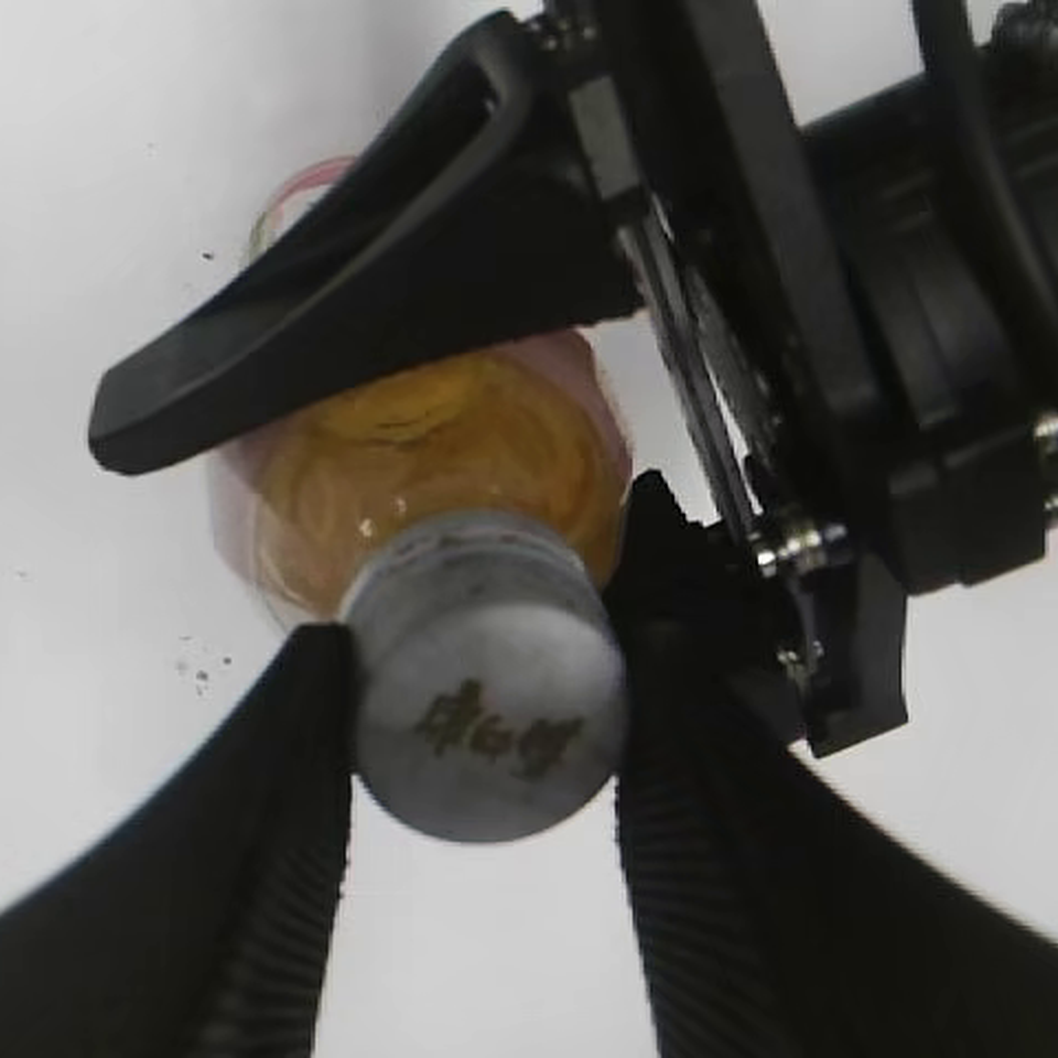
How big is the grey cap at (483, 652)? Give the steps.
Actual size ≈ 3.6 cm
Endpoints: (468, 509), (503, 842)
Apparent size = sqrt((503 - 468)^2 + (842 - 509)^2) = 335 px
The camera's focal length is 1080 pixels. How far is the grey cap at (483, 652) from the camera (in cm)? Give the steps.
Distance from the camera = focal length * actual size / apparent size = 1080 * 3.6 / 335 = 11.6 cm
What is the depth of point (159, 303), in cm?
30.2
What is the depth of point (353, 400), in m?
0.14
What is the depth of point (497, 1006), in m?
0.48
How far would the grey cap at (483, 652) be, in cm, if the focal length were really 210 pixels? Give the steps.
Distance from the camera = focal length * actual size / apparent size = 210 * 3.6 / 335 = 2.3 cm
